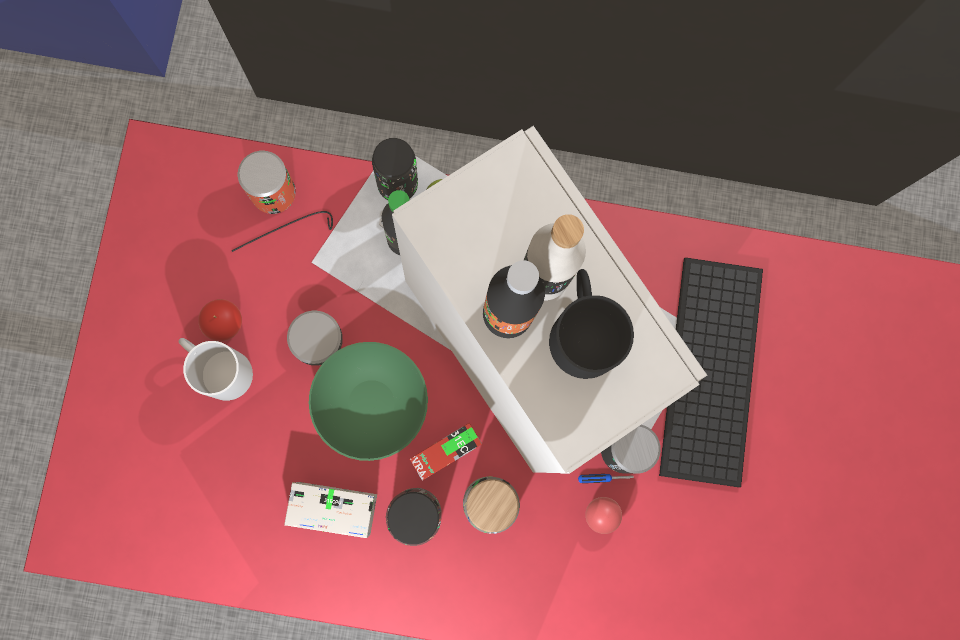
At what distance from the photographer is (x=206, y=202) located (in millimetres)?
1628

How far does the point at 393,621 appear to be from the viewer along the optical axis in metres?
1.541

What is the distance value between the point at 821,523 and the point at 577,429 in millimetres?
638

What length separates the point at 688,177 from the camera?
2.505m

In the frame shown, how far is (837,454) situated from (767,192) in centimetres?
106.1

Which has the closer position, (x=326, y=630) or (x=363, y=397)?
(x=363, y=397)

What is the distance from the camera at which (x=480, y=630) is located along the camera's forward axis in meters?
1.543

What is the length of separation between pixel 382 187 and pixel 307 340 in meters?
0.268

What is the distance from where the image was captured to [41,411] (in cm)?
236.1

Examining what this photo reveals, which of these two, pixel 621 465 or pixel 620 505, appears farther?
pixel 620 505

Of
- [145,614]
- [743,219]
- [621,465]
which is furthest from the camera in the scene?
[743,219]

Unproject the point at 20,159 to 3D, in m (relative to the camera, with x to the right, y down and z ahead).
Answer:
(-1.132, -0.395, 2.450)

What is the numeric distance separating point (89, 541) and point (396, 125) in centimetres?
132.7

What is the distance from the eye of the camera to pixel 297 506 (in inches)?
58.51

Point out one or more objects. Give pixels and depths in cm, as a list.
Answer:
- mug [216,370]: 158.4 cm

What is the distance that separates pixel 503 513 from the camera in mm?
1460

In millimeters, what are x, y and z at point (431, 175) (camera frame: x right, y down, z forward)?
(-80, -239, 1647)

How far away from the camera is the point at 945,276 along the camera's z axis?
5.429 ft
